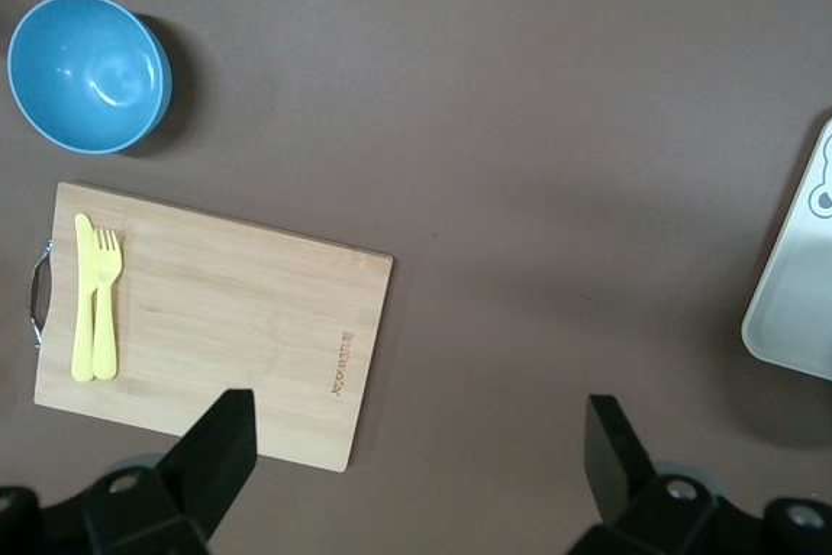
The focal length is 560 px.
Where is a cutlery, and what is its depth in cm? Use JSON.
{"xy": [109, 264], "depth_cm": 54.0}
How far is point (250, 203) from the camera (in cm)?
54.5
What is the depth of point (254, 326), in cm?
55.4
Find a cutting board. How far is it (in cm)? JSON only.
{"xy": [228, 302], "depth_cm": 54.9}
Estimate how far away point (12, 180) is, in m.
0.542
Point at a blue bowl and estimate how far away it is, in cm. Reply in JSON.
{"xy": [90, 76], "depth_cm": 50.9}
